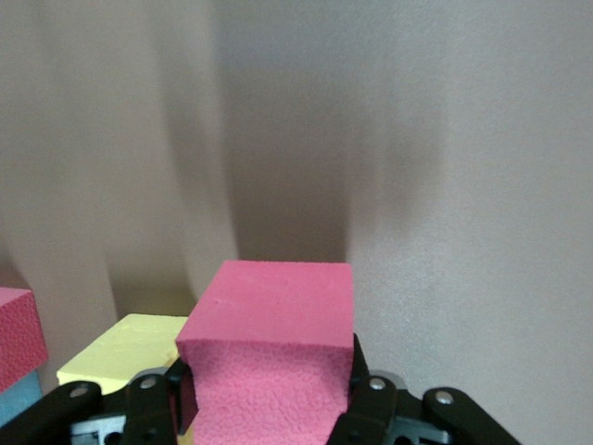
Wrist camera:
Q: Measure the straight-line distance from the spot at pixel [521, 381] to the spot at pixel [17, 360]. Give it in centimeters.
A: 33.0
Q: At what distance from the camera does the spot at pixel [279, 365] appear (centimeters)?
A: 12.5
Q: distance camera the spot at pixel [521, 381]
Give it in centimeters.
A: 20.3
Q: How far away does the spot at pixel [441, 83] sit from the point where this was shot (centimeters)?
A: 17.1
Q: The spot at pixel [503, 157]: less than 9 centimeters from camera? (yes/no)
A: No
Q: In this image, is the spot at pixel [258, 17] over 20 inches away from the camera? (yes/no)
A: No
